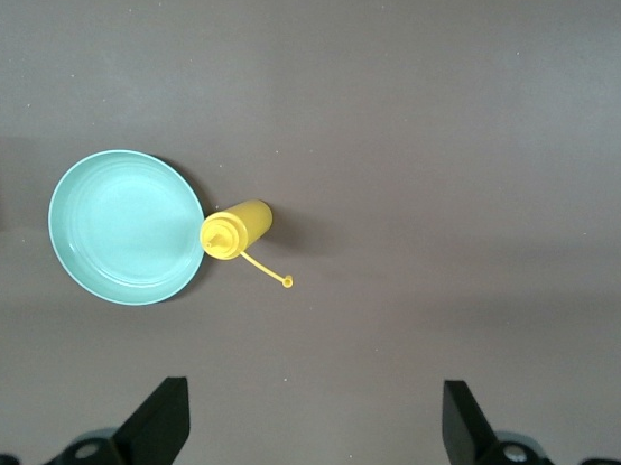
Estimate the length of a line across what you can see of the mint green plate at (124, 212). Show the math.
Real size ≈ 19.6 cm
Edges: (123, 303), (127, 151)
Size in the image = √((127 − 123)² + (303 − 151)²) = 152 px
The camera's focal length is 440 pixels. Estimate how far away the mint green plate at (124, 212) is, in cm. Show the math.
Distance from the camera = focal length × real size / size in the image = 440 × 19.6 / 152 = 56.7 cm
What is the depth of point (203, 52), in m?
0.524
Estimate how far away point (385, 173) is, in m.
0.548
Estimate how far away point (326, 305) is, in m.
0.582
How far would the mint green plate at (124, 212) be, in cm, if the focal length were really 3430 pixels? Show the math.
Distance from the camera = focal length × real size / size in the image = 3430 × 19.6 / 152 = 442.3 cm
